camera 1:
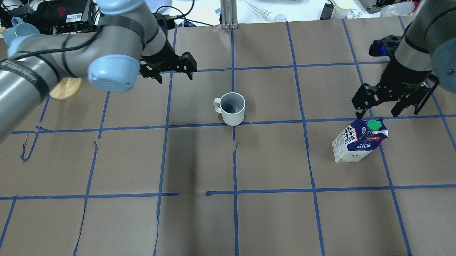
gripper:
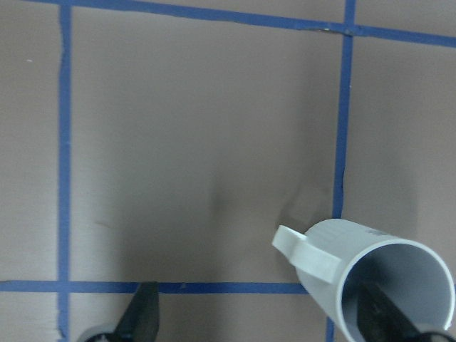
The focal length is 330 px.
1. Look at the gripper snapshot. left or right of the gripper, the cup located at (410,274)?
Right.
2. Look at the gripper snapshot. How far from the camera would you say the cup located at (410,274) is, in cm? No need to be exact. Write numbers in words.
Twenty-five centimetres.
